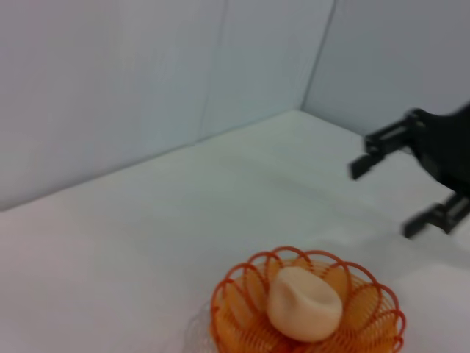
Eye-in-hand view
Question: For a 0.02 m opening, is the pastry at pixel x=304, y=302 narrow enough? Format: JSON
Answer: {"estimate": false}

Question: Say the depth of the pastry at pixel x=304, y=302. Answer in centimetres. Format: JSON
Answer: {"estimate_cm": 33.1}

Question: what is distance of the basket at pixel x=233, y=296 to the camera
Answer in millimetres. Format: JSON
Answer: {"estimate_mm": 341}

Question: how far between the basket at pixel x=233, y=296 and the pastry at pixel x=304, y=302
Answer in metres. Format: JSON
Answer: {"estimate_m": 0.053}

